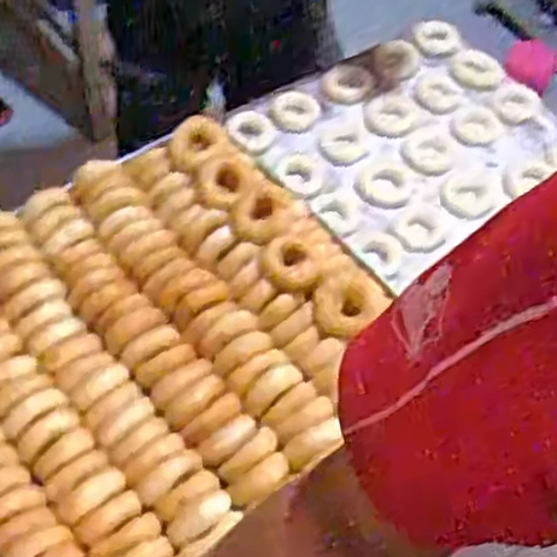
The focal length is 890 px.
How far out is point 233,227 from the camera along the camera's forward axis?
40.09 inches

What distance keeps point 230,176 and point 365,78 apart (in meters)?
0.30

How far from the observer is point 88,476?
0.84 m

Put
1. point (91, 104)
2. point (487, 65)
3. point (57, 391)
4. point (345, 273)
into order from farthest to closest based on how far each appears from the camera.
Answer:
point (91, 104)
point (487, 65)
point (345, 273)
point (57, 391)

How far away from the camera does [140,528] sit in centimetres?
81.0

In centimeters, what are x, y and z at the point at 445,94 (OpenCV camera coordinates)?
(23.1, -25.6, 127.0)

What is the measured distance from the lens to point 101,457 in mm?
855

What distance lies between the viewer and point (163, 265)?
993mm

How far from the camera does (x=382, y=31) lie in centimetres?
231.6

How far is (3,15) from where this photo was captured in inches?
44.21

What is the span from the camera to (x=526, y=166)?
1188mm

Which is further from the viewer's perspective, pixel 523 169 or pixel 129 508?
pixel 523 169

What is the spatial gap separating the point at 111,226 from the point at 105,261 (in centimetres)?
4.9

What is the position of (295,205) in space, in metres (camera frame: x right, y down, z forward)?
(0.020, -0.084, 1.037)

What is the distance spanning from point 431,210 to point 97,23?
1.805 ft

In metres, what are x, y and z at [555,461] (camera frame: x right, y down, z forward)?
(0.201, 0.133, 0.665)

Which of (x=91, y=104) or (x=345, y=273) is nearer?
(x=345, y=273)

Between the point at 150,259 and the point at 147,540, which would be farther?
the point at 150,259

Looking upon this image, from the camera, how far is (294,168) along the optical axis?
114.4 centimetres

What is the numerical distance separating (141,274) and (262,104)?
353 mm

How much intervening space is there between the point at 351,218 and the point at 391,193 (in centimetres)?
6.8

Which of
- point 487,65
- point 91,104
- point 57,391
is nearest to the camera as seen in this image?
point 57,391

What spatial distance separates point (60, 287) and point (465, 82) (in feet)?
2.18
